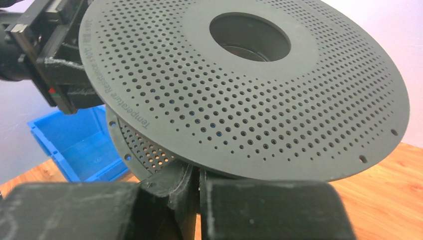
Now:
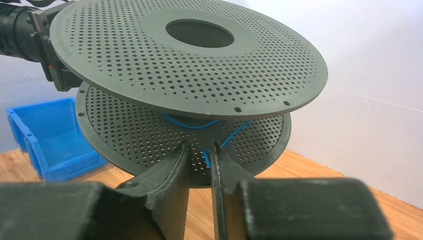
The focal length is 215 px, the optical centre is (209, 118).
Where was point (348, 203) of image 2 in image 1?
on the gripper
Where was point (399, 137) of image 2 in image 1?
out of view
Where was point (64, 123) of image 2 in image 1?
[87, 126]
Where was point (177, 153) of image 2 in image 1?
on the gripper
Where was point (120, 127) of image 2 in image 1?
hidden
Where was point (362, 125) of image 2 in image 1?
out of view
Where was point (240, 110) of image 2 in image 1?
moved
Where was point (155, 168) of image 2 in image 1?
on the gripper
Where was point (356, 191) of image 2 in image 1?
on the gripper
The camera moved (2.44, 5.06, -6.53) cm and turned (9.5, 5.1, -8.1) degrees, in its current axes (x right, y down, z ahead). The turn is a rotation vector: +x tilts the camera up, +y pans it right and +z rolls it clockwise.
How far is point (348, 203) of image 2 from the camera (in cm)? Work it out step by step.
Same point in image 1: it moves with the camera, so can't triangulate
Depth ≈ 3.1 cm
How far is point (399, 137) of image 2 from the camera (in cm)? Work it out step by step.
Same point in image 1: out of view, so can't triangulate
Depth ≈ 52.9 cm
